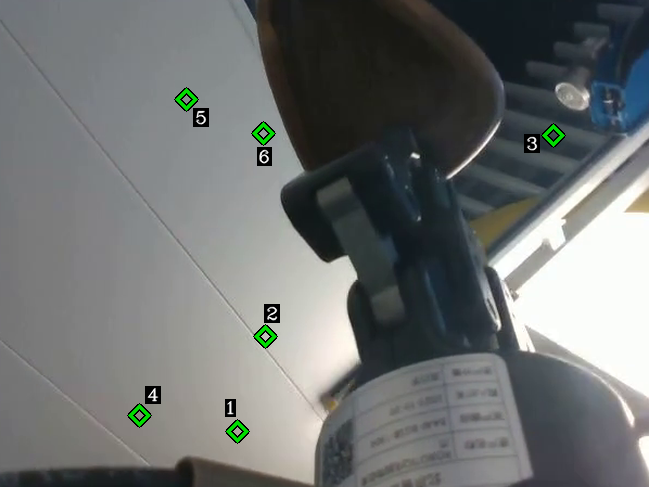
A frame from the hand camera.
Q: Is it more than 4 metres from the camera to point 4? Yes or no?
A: No.
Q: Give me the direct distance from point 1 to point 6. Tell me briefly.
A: About 0.88 metres, straight-line.
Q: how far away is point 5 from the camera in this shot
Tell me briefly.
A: It's about 1.50 metres away.
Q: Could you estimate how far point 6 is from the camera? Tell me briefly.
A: About 1.61 metres.
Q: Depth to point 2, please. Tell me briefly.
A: It's roughly 1.83 metres from the lens.
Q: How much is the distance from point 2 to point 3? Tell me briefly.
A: 1.30 metres or so.
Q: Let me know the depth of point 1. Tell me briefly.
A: I'd say 1.92 metres.
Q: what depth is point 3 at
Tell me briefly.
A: About 2.38 metres.
